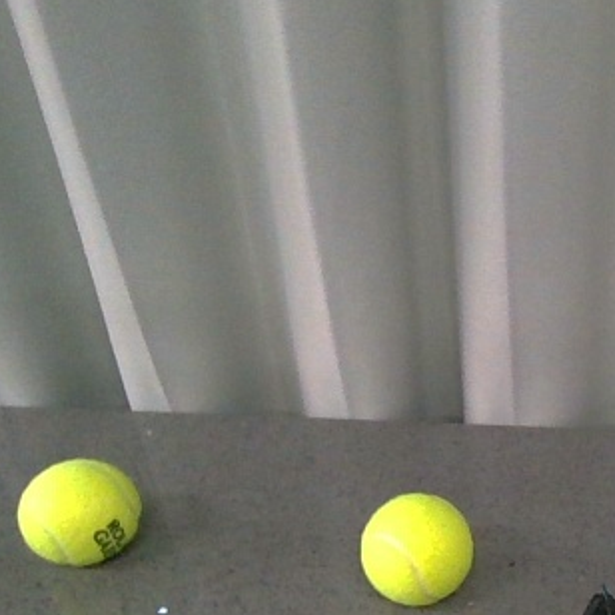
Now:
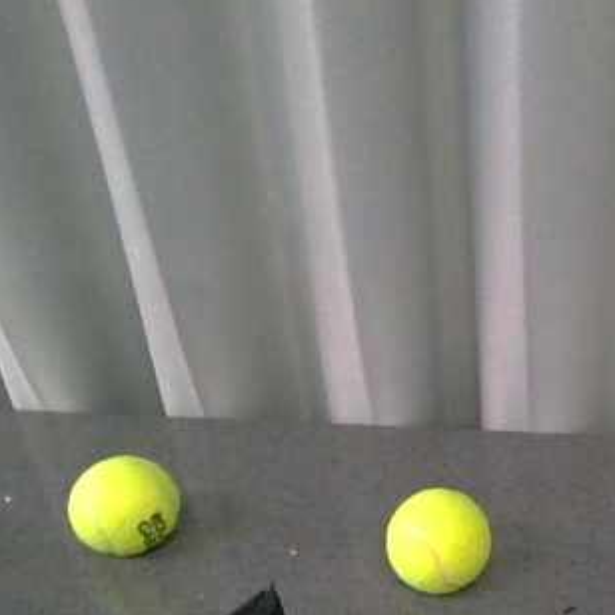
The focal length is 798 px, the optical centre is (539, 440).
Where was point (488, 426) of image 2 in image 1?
[471, 419]
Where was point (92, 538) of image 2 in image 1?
[44, 548]
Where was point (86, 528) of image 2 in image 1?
[37, 537]
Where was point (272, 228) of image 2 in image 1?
[239, 212]
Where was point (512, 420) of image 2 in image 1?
[496, 412]
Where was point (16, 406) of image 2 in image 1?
out of view
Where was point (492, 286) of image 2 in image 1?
[473, 273]
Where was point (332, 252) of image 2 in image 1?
[302, 238]
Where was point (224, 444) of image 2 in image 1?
[192, 441]
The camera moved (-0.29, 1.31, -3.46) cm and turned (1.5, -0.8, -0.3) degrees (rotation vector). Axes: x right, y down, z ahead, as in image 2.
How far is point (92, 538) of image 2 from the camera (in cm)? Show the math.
In image 1: (44, 548)
Lens distortion: too large to triangulate
Estimated depth ≈ 53.4 cm
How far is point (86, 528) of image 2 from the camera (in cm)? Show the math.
In image 1: (37, 537)
Lens distortion: too large to triangulate
Estimated depth ≈ 53.1 cm
